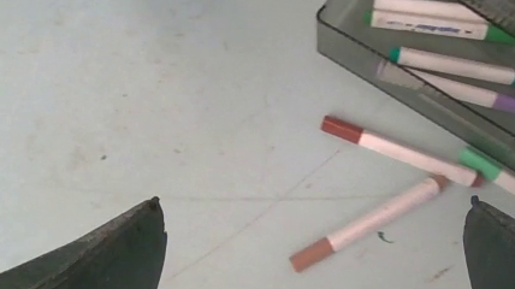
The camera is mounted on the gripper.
left or right of the jaws: the marker at (430, 188)
Options: right | left
Answer:
right
